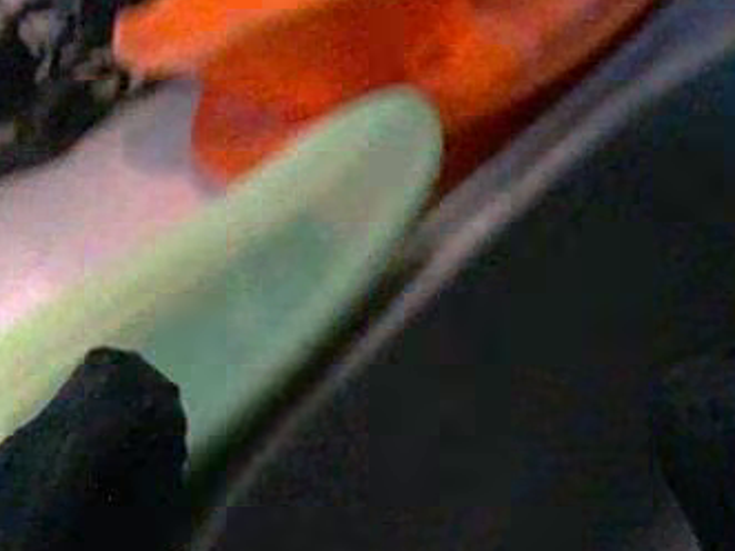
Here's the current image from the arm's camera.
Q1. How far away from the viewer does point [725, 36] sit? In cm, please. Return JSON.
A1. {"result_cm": 30.1}

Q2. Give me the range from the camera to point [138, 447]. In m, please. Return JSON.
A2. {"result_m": 0.086}

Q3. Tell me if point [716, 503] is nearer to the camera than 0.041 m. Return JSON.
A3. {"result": false}

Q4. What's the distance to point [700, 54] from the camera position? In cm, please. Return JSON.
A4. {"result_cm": 30.0}

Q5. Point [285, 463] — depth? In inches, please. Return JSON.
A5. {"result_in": 9.2}

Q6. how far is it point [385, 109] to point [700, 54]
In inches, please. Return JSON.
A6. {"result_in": 4.2}

